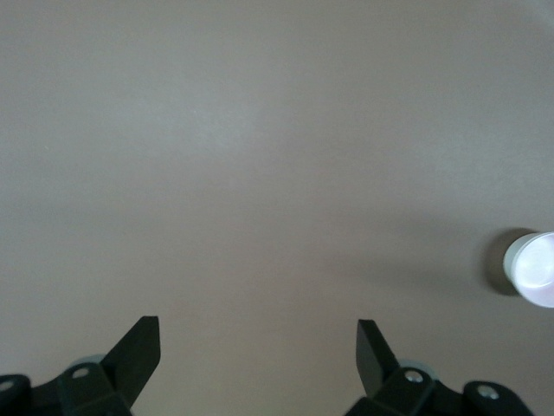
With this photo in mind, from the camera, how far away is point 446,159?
55.1 centimetres

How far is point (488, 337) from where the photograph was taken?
0.580 meters

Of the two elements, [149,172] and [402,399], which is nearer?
[402,399]

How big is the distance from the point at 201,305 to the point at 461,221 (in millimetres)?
481

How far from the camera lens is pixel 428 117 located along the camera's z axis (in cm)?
54.5

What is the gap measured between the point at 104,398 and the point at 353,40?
580mm

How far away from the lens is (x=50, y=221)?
62.3 cm

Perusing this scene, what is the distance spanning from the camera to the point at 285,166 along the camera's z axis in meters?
0.574

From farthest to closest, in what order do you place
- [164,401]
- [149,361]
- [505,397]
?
[164,401], [149,361], [505,397]

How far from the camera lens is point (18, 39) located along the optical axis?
58.4 centimetres

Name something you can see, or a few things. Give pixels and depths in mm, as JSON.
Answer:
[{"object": "pink bowl", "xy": [535, 269], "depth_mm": 537}]

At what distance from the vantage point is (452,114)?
0.542 meters

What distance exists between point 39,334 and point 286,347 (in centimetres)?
48.7

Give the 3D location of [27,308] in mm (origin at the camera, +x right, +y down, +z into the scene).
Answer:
(-493, 188, 650)

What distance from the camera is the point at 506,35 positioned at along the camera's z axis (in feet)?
1.707

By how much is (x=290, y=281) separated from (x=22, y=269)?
517 millimetres

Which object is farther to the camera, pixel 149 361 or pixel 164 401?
pixel 164 401

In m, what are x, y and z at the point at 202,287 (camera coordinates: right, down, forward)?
(-0.140, 0.138, 0.614)
